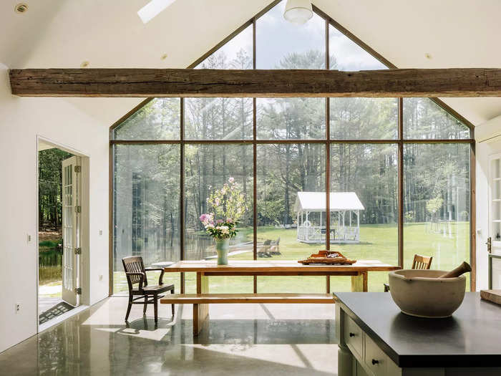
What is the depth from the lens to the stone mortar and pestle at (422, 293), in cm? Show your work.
Opposite edges: (389, 292), (465, 293)
Real size parallel to the image plane ≈ 32.0 cm
Apparent size = √((465 - 389)² + (293 - 292)²) = 76 px
Focal length ≈ 430 px
Depth = focal length × real size / apparent size = 430 × 32.0 / 76 = 181.1 cm
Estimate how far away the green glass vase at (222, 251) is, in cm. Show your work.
Opposite edges: (222, 238), (222, 265)
Real size parallel to the image plane ≈ 32.2 cm
Apparent size = 265 - 238 = 27 px
Depth = focal length × real size / apparent size = 430 × 32.2 / 27 = 512.8 cm
